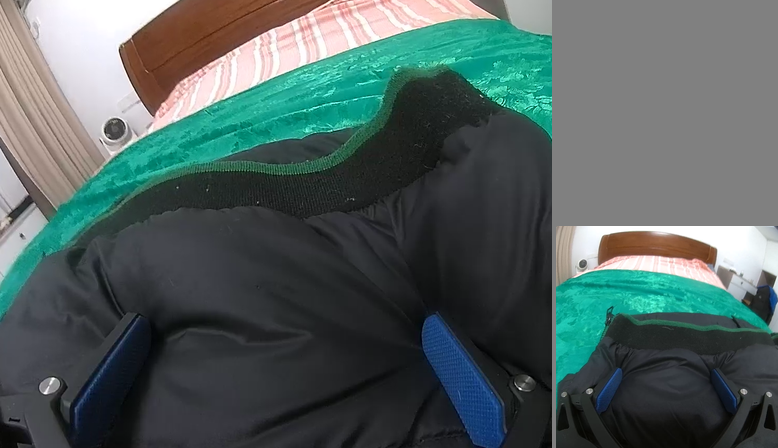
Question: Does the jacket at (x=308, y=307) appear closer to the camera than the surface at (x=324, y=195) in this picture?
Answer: yes

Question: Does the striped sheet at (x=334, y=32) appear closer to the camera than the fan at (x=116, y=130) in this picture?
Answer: yes

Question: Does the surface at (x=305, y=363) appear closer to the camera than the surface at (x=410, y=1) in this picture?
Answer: yes

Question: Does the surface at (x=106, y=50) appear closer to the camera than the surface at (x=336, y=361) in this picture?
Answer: no

